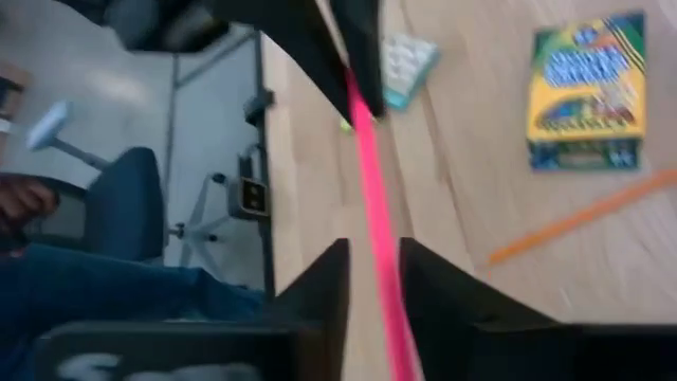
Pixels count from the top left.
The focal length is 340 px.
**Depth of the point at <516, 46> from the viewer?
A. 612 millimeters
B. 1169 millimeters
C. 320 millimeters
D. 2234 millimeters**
C

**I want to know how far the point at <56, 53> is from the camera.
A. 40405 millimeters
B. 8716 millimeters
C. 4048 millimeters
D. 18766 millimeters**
C

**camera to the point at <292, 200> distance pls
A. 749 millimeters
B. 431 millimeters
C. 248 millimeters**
B

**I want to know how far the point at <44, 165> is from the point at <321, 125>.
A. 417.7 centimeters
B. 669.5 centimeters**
A

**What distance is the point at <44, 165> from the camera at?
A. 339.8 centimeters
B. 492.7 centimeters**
A

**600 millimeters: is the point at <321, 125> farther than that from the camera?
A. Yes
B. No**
B

